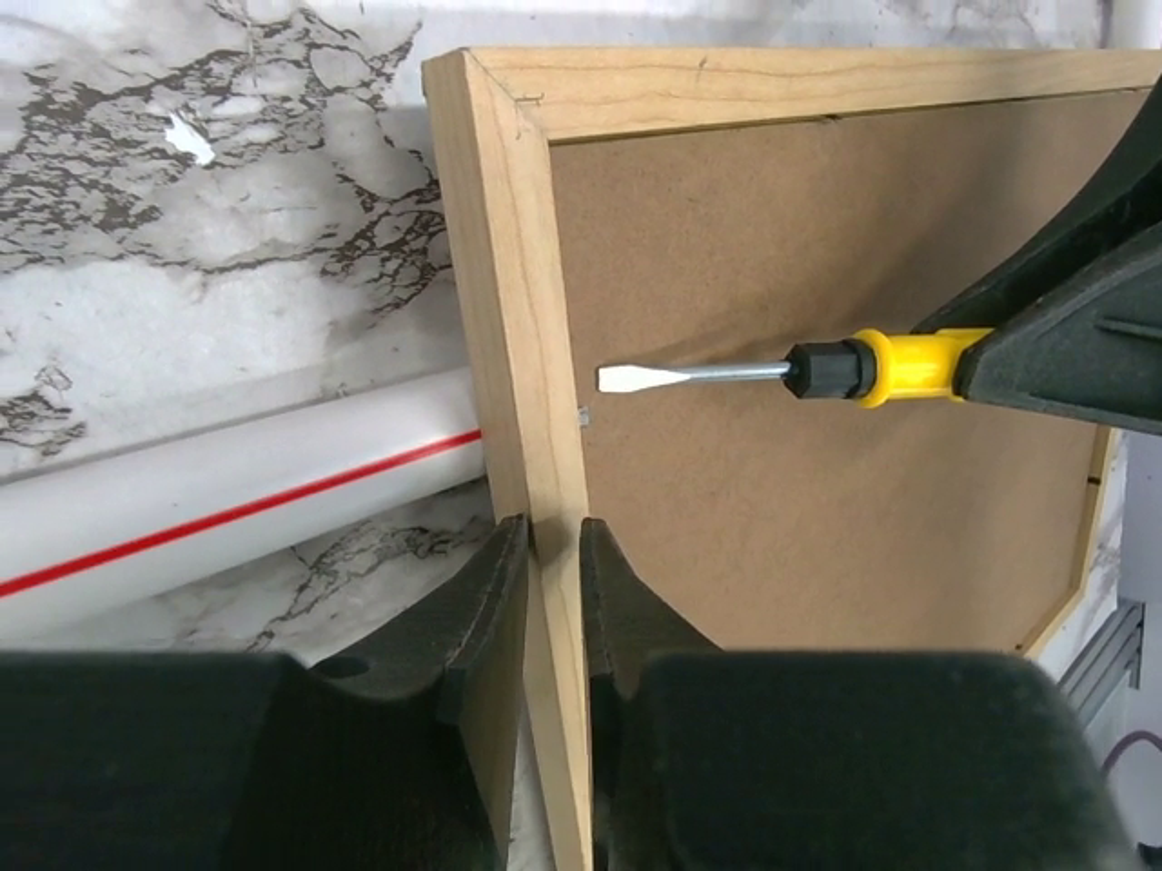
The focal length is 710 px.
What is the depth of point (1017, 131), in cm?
26.6
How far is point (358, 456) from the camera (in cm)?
13.7
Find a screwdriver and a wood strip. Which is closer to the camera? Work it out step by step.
Screwdriver: pixel (874, 367), depth ≈ 17.1 cm
Wood strip: pixel (491, 149), depth ≈ 12.5 cm
Compare the depths: 12.5 < 17.1
Closer to the camera: wood strip
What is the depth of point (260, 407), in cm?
14.8
